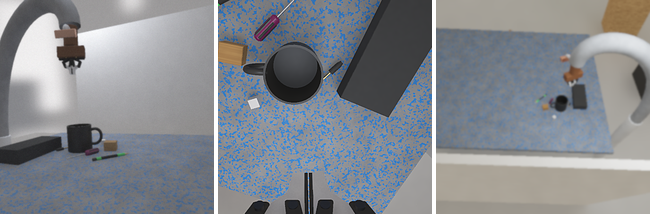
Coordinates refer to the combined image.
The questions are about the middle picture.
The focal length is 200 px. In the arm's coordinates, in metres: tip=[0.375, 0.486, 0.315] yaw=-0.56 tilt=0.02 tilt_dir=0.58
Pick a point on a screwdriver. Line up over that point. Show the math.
Screwdriver: at (272, 21)
Spot straight below the gripper: (304, 82)
Offset right in the image ~ -0.047 m
Offset up in the image ~ 0.103 m
Image right, in the arm's axes = (cos(yaw), sin(yaw)) = (cos(-0.56), sin(-0.56)) = (0.847, -0.531)
Image up, in the arm's axes = (-sin(yaw), cos(yaw)) = (0.531, 0.847)
Move = offset right * image right + offset up * image up = -0.047 * (0.847, -0.531) + 0.103 * (0.531, 0.847) = (0.015, 0.112) m
Goal = tip + move = (0.375, 0.486) + (0.015, 0.112) = (0.390, 0.598) m
Length of the move = sqrt(0.015**2 + 0.112**2) = 0.113 m
Lined up already (within 0.02 m)? 0.113 >= 0.02, so no
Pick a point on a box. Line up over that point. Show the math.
Box: at (396, 43)
Spot straight below the gripper: (304, 82)
Offset right in the image ~ 0.137 m
Offset up in the image ~ 0.064 m
Image right, in the arm's axes = (cos(yaw), sin(yaw)) = (cos(-0.56), sin(-0.56)) = (0.847, -0.531)
Image up, in the arm's axes = (-sin(yaw), cos(yaw)) = (0.531, 0.847)
Move = offset right * image right + offset up * image up = 0.137 * (0.847, -0.531) + 0.064 * (0.531, 0.847) = (0.150, -0.019) m
Goal = tip + move = (0.375, 0.486) + (0.150, -0.019) = (0.525, 0.467) m
Length of the move = sqrt(0.150**2 + (-0.019)**2) = 0.151 m
Lined up already (within 0.02 m)? 0.151 >= 0.02, so no
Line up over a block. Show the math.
Block: at (254, 102)
Spot straight below the gripper: (304, 82)
Offset right in the image ~ -0.089 m
Offset up in the image ~ -0.029 m
Image right, in the arm's axes = (cos(yaw), sin(yaw)) = (cos(-0.56), sin(-0.56)) = (0.847, -0.531)
Image up, in the arm's axes = (-sin(yaw), cos(yaw)) = (0.531, 0.847)
Move = offset right * image right + offset up * image up = -0.089 * (0.847, -0.531) + (-0.029) * (0.531, 0.847) = (-0.091, 0.023) m
Goal = tip + move = (0.375, 0.486) + (-0.091, 0.023) = (0.284, 0.509) m
Length of the move = sqrt((-0.091)**2 + 0.023**2) = 0.094 m
Lined up already (within 0.02 m)? 0.094 >= 0.02, so no
